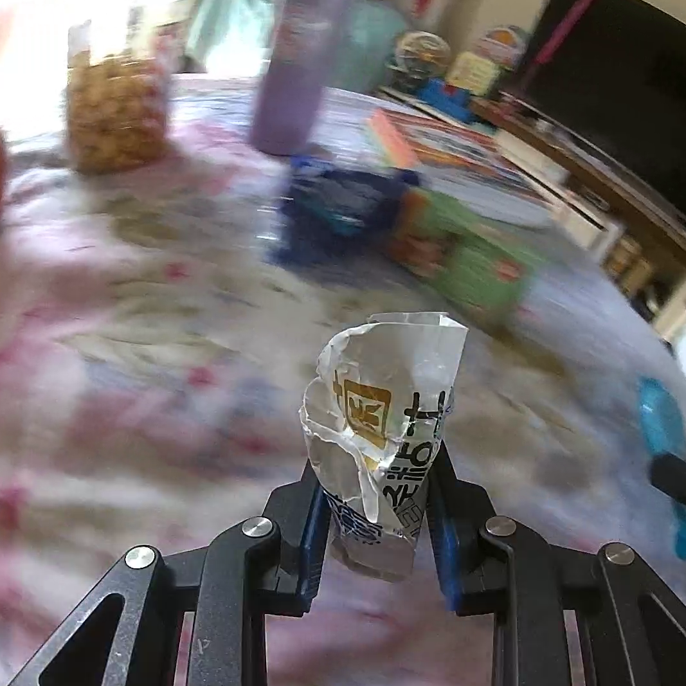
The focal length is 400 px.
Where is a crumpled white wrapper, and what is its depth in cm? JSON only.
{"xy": [383, 426], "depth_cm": 8.4}
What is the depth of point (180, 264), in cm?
18.0
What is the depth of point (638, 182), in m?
1.107
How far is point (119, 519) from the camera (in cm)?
10.1
